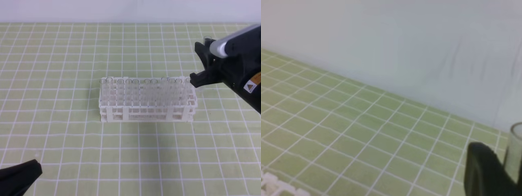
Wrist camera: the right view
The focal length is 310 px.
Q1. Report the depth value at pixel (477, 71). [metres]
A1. 0.569 metres, roughly.

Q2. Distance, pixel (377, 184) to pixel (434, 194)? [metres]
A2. They're about 0.079 metres apart.

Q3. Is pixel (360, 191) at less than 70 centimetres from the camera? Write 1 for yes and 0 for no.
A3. 1

